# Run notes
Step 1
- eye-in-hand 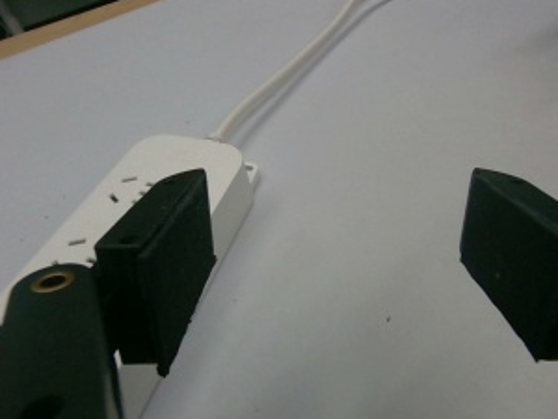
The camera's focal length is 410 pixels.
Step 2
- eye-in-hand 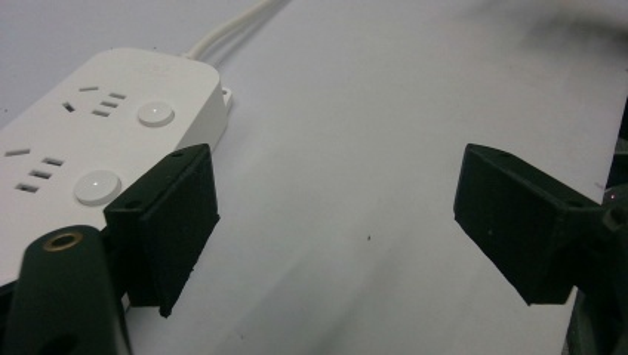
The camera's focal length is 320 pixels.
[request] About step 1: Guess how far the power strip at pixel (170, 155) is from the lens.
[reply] Approximately 22.7 centimeters.
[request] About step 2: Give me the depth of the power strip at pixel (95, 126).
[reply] Approximately 13.3 centimeters.
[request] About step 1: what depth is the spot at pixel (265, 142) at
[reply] Approximately 27.9 centimeters.
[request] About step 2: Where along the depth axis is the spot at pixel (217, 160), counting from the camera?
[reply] Approximately 17.1 centimeters.
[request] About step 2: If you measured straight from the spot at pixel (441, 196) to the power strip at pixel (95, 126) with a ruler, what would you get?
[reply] Approximately 16.7 centimeters.
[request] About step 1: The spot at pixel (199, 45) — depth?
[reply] Approximately 38.9 centimeters.
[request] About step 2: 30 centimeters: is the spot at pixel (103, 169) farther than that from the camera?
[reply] No.
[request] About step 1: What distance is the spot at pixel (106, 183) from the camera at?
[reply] Approximately 21.5 centimeters.
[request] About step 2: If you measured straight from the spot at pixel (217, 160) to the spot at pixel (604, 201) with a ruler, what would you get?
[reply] Approximately 21.8 centimeters.
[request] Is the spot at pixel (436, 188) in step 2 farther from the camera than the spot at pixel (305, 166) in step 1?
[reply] No.
